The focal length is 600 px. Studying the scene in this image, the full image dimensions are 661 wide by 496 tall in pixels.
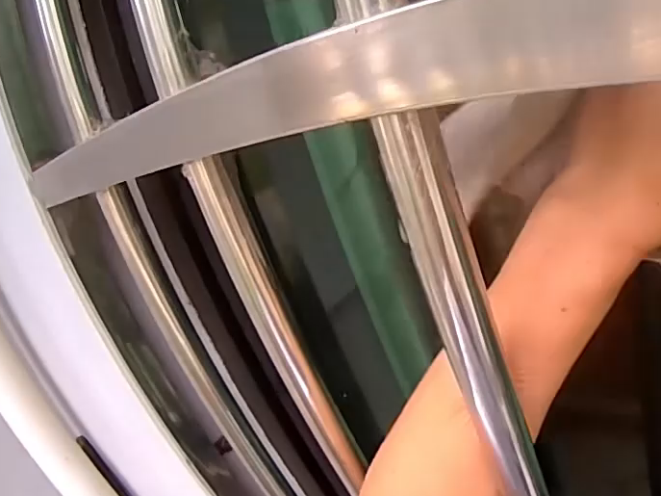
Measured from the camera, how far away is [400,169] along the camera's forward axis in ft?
0.631

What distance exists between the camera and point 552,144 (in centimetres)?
25.0

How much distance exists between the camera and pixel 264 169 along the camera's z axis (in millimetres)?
603

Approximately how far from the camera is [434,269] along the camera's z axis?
0.673ft

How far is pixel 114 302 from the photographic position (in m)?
0.603

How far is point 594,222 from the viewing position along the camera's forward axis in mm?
213

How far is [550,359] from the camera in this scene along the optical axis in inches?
9.20
